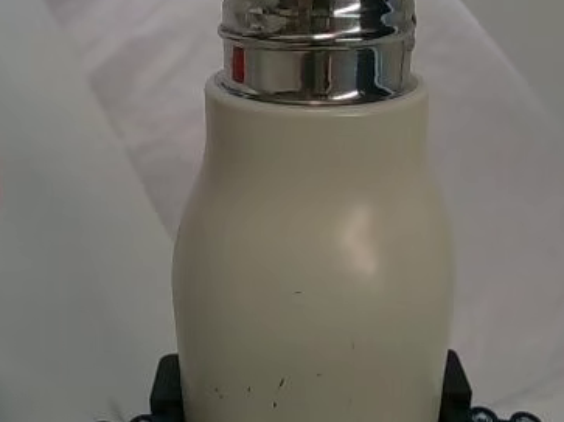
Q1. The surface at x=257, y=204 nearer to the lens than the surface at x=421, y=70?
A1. Yes.

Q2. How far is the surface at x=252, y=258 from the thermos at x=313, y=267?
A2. Somewhere around 1.3 centimeters.

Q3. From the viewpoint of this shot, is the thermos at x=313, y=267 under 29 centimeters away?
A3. Yes.

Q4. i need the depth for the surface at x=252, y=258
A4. About 12.7 centimeters.

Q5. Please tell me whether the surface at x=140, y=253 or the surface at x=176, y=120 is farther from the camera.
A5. That's the surface at x=176, y=120.

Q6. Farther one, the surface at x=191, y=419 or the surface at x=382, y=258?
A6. It would be the surface at x=191, y=419.

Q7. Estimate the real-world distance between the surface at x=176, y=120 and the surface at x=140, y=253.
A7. Somewhere around 18.6 centimeters.

